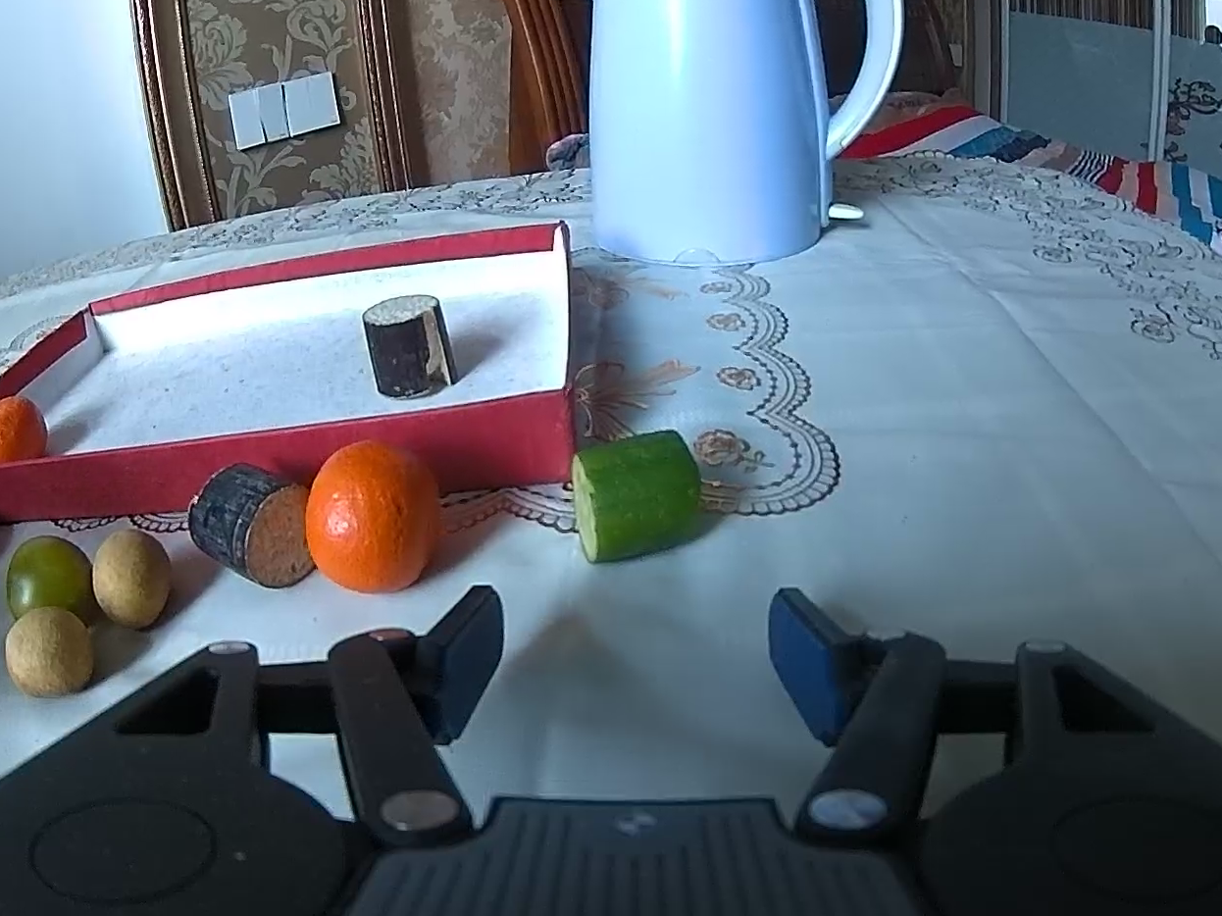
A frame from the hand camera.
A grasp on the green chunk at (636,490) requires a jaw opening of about 3.5 centimeters.
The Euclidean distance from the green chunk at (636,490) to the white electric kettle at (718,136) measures 28.1 centimeters.
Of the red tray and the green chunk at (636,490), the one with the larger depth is the red tray.
